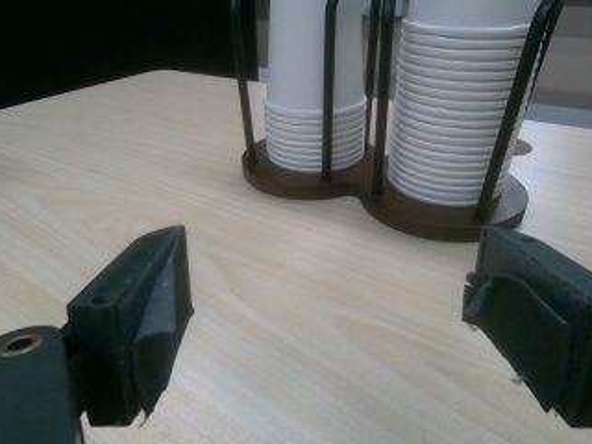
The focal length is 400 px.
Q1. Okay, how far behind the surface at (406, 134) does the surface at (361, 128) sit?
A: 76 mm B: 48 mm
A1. B

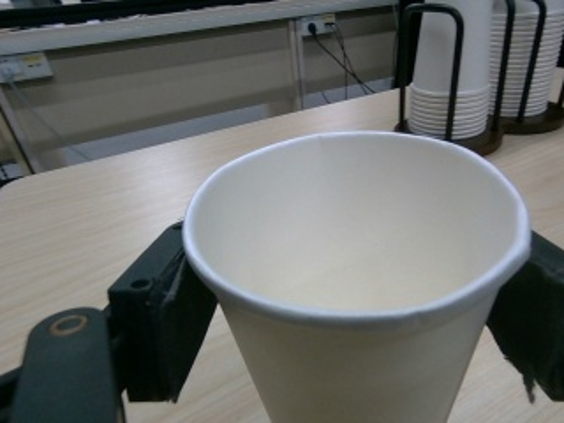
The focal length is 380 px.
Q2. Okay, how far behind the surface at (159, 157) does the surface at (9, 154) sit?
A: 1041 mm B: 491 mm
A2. A

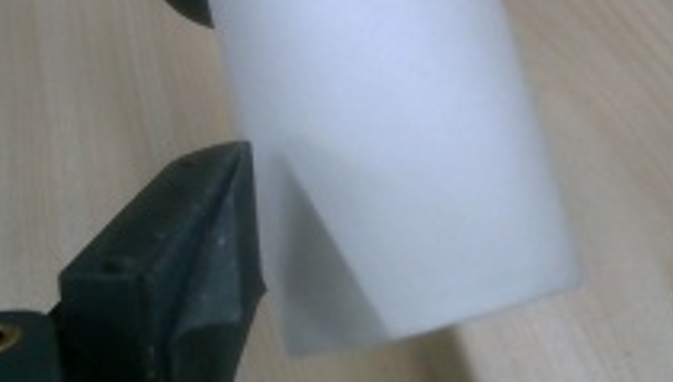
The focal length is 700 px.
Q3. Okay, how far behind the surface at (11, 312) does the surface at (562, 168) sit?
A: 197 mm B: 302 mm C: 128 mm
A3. C

